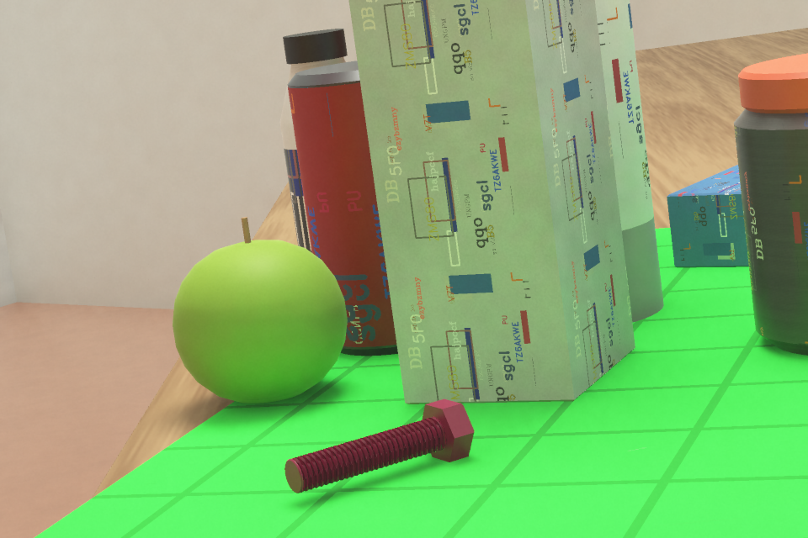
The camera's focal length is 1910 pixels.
Which is the closer of the two, the point at (699, 166) or the bolt at (386, 448)?
[1] the point at (699, 166)
[2] the bolt at (386, 448)
2
Next: depth of the point at (82, 229) minus depth of the point at (289, 301).
[1] 13976 mm
[2] 3957 mm
[3] 6026 mm
[4] 9177 mm
2
Checking: how far is the point at (245, 357) from my camera right now?
[1] 172 mm
[2] 354 mm
[3] 729 mm
3
From the camera's viewpoint, is the point at (758, 20) closer in than the point at (656, 477)?
[1] Yes
[2] No
2
How far off is the point at (334, 513) from whoever took this picture?
[1] 994 mm
[2] 604 mm
[3] 367 mm
[4] 1637 mm
2
I'd like to know the distance between the point at (699, 166) and the bolt at (386, 448).
[1] 647 mm
[2] 253 mm
[3] 405 mm
1
